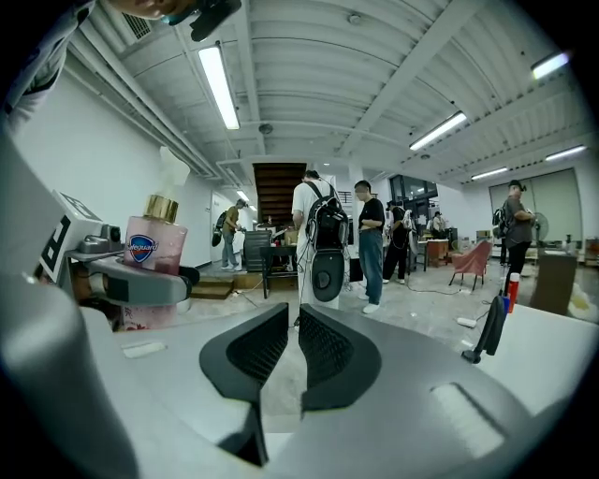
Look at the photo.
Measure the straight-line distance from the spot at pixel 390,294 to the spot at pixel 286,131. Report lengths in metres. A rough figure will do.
~3.2m
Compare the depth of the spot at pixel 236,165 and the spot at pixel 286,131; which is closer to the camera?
The spot at pixel 286,131 sits closer.
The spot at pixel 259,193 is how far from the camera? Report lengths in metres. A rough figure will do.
Its depth is about 3.6m.
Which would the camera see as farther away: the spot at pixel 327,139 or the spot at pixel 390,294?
The spot at pixel 327,139, by depth.
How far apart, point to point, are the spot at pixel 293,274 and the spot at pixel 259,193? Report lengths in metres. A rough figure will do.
Estimated: 2.4m.
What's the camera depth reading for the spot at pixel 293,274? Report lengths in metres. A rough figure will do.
I'd say 2.3m.
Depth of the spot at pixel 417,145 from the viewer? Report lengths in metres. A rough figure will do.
Approximately 1.7m.
